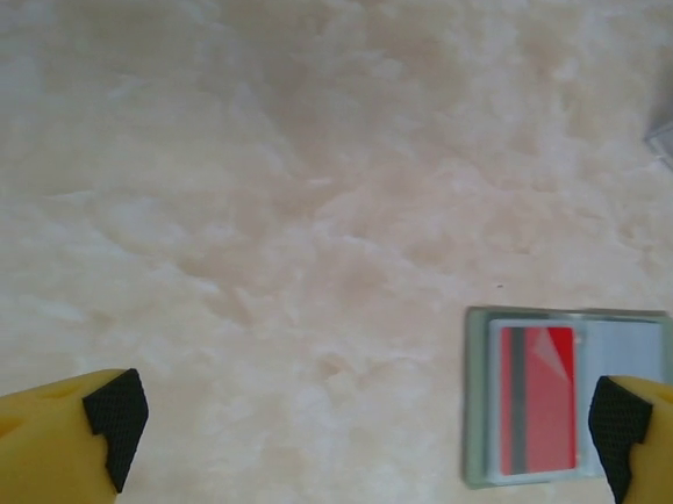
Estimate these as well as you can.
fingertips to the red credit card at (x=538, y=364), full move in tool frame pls Right by 10.5 centimetres, then down by 12.5 centimetres, then forward by 14.7 centimetres.
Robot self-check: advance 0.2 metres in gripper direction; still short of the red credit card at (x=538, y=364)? No.
